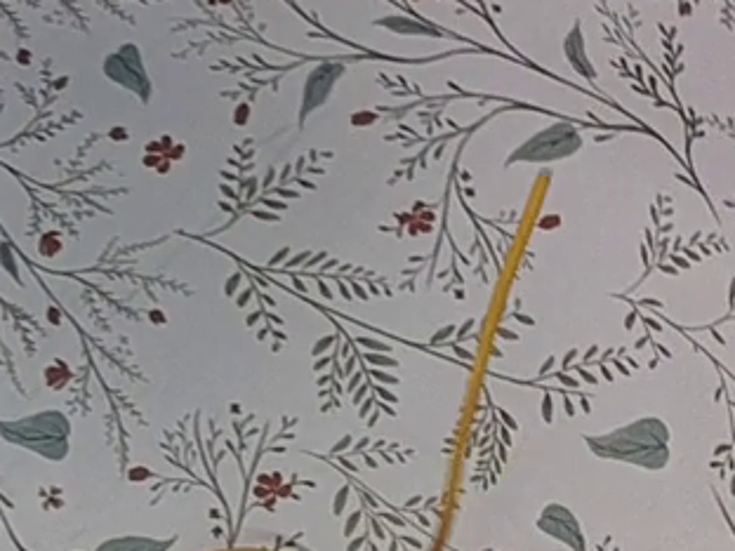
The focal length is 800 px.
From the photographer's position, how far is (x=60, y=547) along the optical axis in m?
0.282

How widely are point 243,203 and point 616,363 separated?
6.12 inches

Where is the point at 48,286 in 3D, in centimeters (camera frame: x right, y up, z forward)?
(-13.0, -0.5, 31.1)

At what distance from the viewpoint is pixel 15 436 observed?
295 mm

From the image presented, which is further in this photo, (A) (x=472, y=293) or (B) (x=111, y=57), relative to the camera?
(B) (x=111, y=57)

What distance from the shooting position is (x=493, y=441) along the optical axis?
28.3 centimetres

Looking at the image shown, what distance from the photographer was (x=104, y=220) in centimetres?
31.6

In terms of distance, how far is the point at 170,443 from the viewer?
29.0 centimetres

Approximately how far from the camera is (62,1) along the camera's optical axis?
1.140 ft

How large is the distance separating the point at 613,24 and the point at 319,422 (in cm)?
20.3

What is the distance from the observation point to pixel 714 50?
1.032 feet

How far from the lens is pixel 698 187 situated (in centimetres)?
30.1

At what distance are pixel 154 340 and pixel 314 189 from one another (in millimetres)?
86

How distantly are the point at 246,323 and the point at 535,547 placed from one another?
0.444ft

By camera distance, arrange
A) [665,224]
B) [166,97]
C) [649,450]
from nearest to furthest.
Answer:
[649,450] → [665,224] → [166,97]

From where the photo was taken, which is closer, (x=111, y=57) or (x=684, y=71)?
(x=684, y=71)

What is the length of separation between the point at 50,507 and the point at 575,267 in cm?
22.0

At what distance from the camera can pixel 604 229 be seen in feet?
0.982

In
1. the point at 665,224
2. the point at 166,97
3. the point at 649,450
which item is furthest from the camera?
the point at 166,97

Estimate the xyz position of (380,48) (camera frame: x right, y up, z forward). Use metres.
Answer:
(0.007, 0.094, 0.327)

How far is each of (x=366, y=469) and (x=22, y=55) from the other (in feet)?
0.796

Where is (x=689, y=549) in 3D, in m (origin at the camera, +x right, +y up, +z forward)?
(0.119, -0.099, 0.267)
